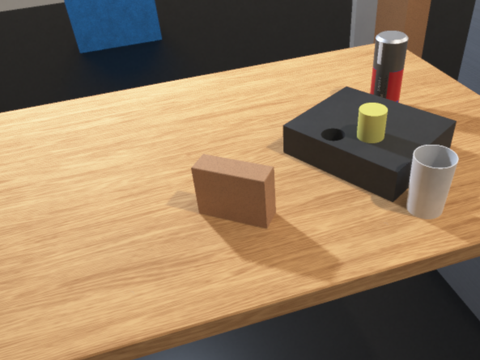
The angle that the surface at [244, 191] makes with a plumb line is 0 deg.
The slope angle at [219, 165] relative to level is 0 deg.
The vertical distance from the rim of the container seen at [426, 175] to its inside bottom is 79 mm.
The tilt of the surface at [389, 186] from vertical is 0 deg.
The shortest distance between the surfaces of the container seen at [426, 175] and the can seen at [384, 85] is 236 mm.
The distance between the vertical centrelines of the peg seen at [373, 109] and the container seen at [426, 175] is 122 mm.
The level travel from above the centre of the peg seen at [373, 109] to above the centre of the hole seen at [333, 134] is 55 mm.
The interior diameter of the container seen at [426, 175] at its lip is 51 mm.
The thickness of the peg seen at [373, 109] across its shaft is 40 mm.
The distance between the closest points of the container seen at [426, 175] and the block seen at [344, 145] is 13 mm.
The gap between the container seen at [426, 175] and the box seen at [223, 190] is 176 mm.
